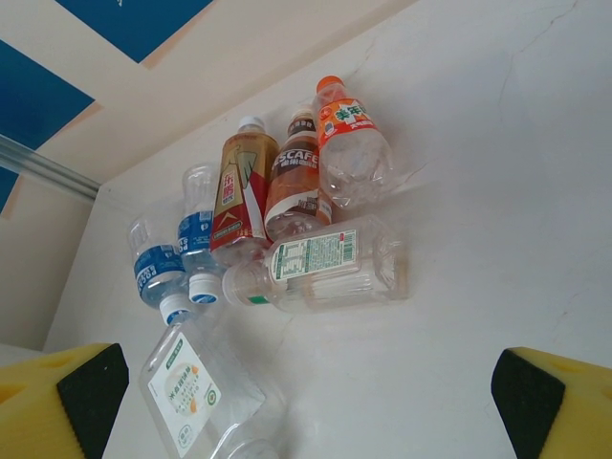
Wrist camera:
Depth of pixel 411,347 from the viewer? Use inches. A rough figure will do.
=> 10 in
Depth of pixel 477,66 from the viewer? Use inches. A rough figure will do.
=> 13 in
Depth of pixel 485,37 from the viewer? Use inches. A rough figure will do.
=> 13 in
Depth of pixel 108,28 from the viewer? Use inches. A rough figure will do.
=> 19 in
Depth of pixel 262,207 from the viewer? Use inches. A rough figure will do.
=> 14 in
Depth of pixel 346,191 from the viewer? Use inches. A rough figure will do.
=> 12 in
